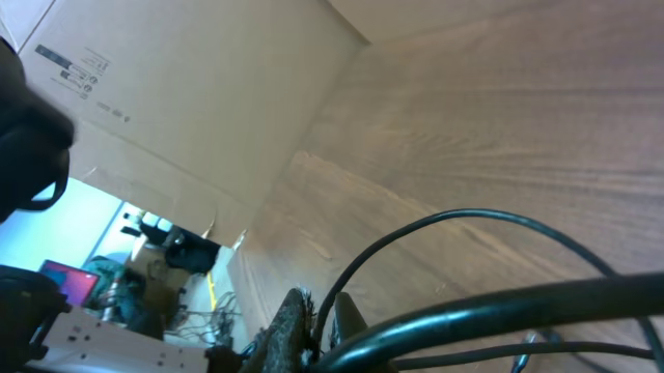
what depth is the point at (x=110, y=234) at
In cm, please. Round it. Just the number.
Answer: 344
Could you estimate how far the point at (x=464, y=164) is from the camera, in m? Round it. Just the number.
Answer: 0.50
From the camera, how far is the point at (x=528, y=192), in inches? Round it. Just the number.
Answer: 16
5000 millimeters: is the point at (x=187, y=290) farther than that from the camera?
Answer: No.
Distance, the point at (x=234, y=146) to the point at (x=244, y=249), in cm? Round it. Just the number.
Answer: 30
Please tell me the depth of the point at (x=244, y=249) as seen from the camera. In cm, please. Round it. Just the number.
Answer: 99
